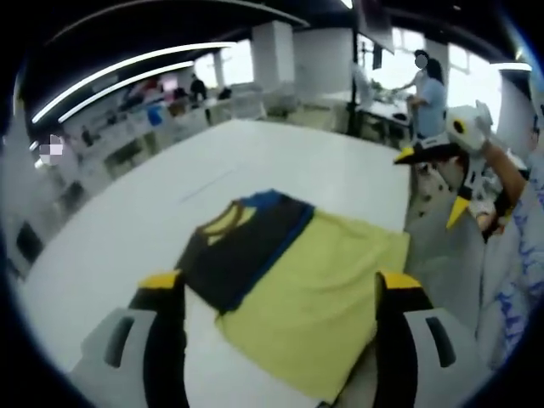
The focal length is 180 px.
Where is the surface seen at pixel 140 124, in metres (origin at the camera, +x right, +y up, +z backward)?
(-1.733, 0.942, -1.645)

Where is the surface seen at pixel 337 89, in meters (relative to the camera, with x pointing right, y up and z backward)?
(1.523, 2.793, -3.827)

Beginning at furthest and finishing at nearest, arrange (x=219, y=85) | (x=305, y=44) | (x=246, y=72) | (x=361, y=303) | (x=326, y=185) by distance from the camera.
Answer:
1. (x=219, y=85)
2. (x=246, y=72)
3. (x=305, y=44)
4. (x=326, y=185)
5. (x=361, y=303)

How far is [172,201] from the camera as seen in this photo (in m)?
0.510

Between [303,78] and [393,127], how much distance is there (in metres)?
3.392

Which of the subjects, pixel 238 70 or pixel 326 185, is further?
pixel 238 70

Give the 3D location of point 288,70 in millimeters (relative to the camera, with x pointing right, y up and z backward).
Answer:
(256, 3139, -3623)

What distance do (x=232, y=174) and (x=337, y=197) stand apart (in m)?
0.348

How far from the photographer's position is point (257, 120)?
2.371 m

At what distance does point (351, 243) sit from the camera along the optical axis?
1.139 ft

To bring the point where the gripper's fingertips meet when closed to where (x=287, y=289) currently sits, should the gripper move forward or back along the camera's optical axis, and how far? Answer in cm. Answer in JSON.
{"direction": "forward", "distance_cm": 16.1}

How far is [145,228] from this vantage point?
0.418m

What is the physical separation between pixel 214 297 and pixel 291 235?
19.8 cm

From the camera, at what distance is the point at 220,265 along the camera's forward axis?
32.6cm

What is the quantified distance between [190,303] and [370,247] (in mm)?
369

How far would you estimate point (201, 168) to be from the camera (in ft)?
2.155

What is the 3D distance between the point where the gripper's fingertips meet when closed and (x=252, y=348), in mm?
197

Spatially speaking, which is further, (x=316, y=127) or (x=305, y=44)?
(x=305, y=44)

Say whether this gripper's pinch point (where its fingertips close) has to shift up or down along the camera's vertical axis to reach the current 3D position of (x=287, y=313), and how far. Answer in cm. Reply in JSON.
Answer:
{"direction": "down", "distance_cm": 13.4}

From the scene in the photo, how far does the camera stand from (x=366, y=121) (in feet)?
7.591

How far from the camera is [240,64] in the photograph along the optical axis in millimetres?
4188

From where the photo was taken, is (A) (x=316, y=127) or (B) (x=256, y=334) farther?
(A) (x=316, y=127)

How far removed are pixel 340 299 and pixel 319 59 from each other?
5092mm

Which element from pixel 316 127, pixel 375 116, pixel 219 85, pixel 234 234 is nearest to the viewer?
pixel 234 234

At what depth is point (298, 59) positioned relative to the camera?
379.7cm

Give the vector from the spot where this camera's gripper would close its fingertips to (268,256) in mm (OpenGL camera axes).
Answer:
(-17, -60, -216)

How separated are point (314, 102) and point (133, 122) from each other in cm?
432.2
